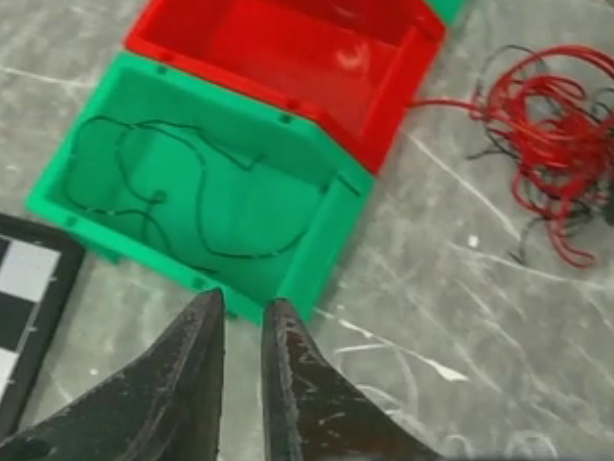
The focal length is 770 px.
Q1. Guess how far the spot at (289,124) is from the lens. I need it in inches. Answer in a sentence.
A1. From the look of it, the spot at (289,124) is 18.1 inches from the camera.

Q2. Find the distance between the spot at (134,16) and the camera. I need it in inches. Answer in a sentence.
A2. Along the camera's viewing axis, the spot at (134,16) is 23.3 inches out.

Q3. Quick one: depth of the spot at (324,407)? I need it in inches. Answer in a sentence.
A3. The camera is separated from the spot at (324,407) by 3.6 inches.

